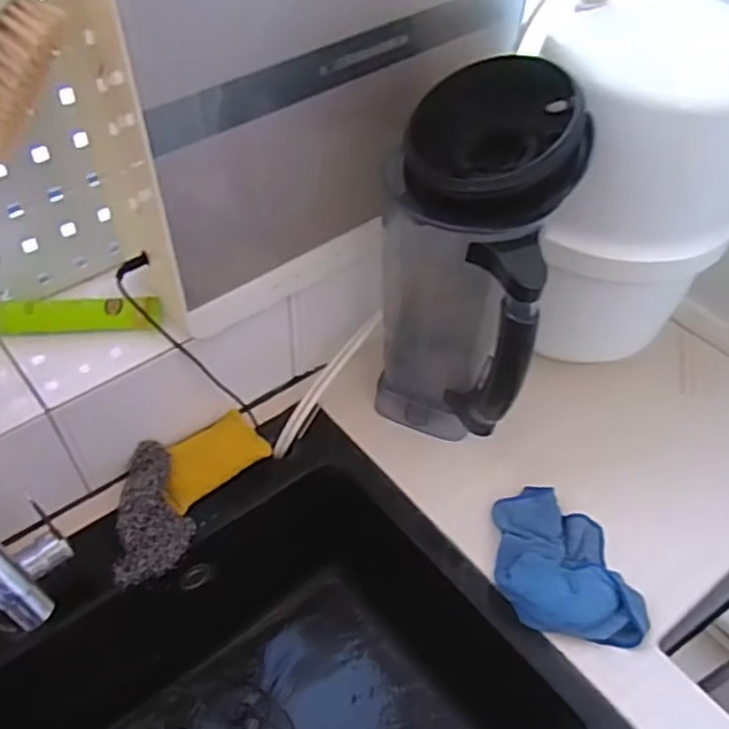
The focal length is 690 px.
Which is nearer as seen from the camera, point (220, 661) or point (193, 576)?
point (193, 576)

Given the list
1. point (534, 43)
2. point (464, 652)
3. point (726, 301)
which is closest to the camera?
point (534, 43)

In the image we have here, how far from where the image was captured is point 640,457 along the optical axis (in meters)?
0.779

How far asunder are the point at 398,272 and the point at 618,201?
237 mm

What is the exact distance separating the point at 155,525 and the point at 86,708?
9.37 inches

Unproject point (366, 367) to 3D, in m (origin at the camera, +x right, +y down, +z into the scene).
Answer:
(0.002, 0.007, 0.781)

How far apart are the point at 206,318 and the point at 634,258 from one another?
431mm

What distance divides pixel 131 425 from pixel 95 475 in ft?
0.206

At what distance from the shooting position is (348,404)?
0.772m

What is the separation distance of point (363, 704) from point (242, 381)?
1.256ft

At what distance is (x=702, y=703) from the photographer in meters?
0.555

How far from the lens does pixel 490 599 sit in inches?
25.27

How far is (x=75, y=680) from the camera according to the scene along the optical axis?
25.66 inches

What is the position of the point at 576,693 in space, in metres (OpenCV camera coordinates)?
(0.180, 0.280, 0.557)

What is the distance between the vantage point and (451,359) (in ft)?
2.228

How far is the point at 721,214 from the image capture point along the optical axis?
69.0cm

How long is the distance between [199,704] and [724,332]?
0.768 meters

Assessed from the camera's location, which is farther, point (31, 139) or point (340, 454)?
point (340, 454)

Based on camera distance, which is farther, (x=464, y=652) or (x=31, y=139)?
(x=464, y=652)

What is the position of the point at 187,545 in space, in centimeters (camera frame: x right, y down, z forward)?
(-16.8, 17.3, 62.9)

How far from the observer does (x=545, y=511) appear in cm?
66.0

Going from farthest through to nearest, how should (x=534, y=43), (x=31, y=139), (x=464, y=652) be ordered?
(x=464, y=652), (x=534, y=43), (x=31, y=139)

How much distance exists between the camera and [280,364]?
762 millimetres
